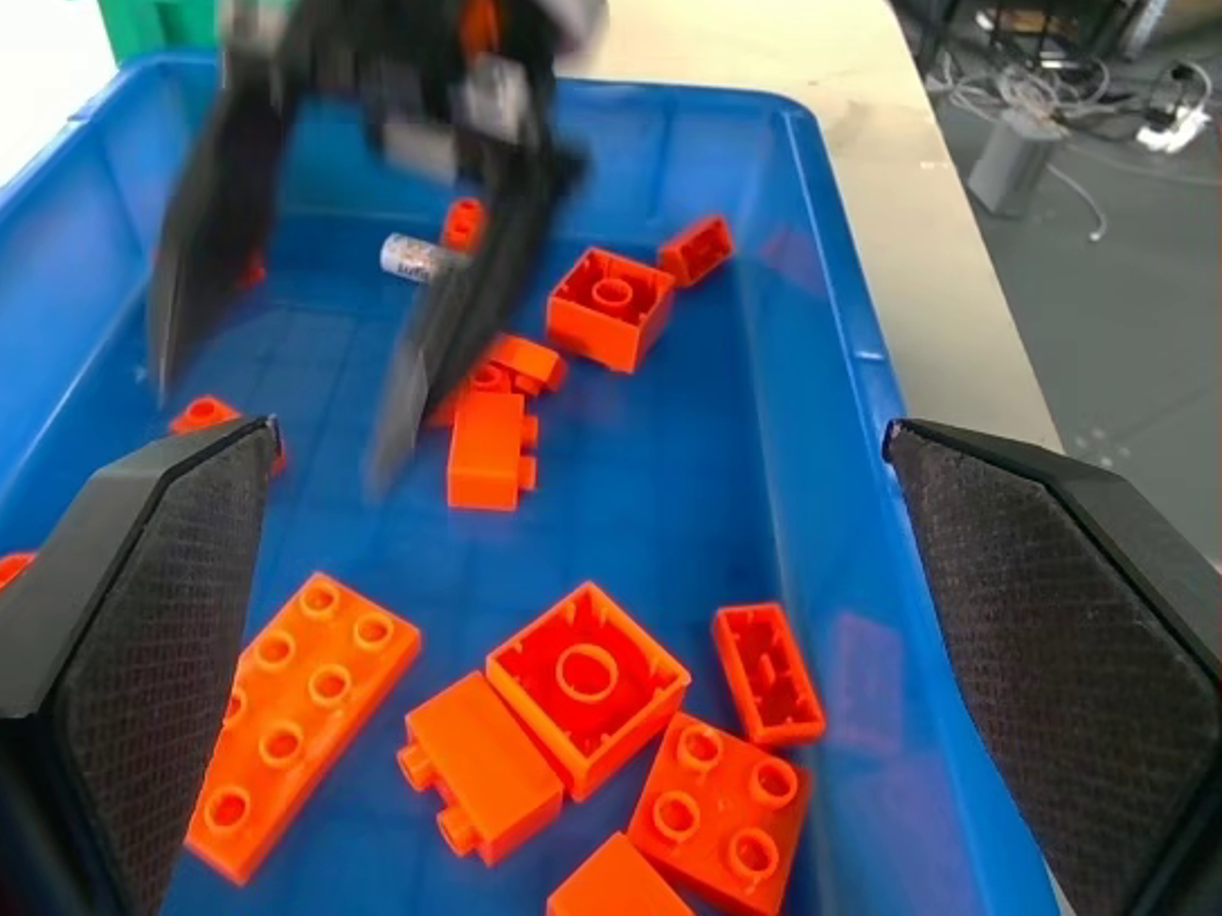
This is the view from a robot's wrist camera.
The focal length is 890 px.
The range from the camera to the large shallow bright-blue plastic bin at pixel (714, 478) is 9.6 inches.
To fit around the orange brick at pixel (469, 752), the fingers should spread 0.8 inches.
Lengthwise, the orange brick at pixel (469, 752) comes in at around 1.2 inches.
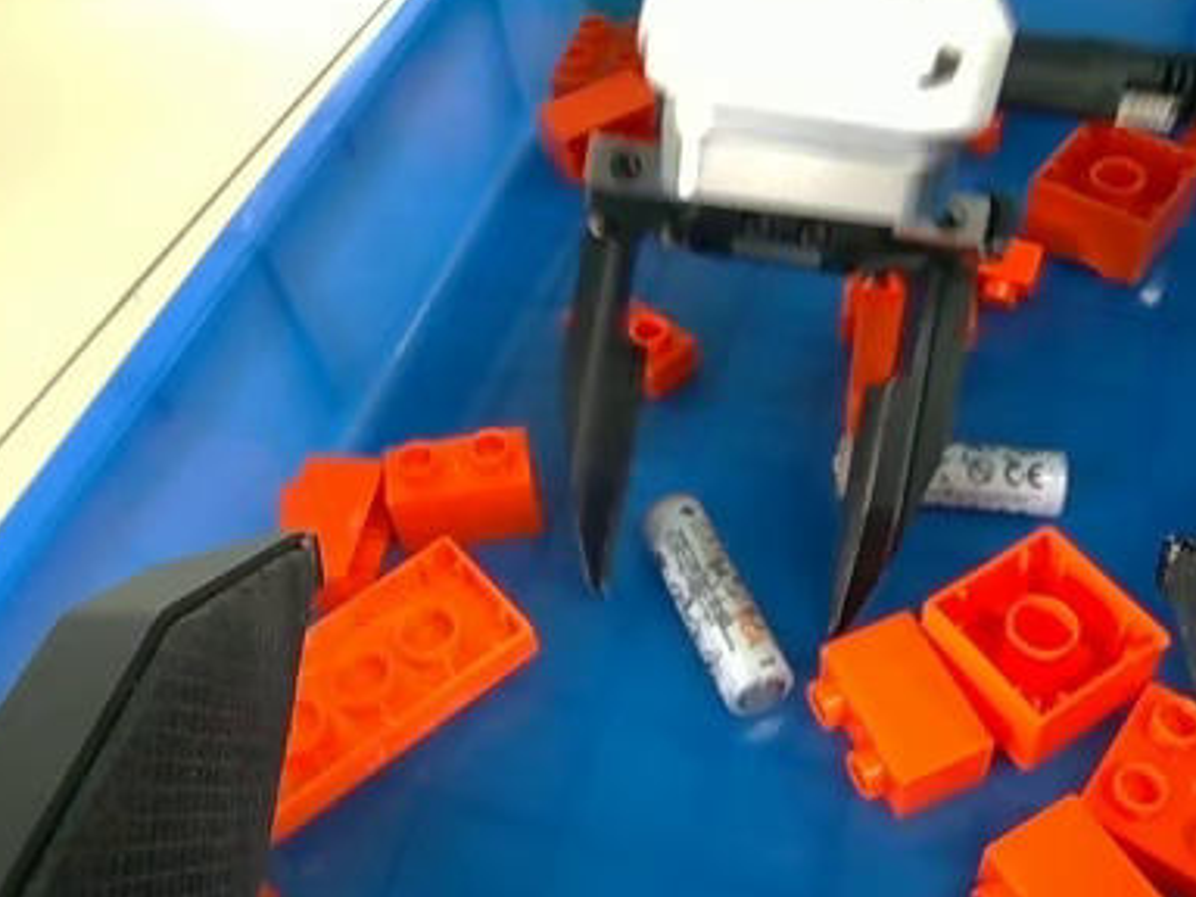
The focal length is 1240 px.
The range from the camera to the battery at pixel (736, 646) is 8.9 inches.
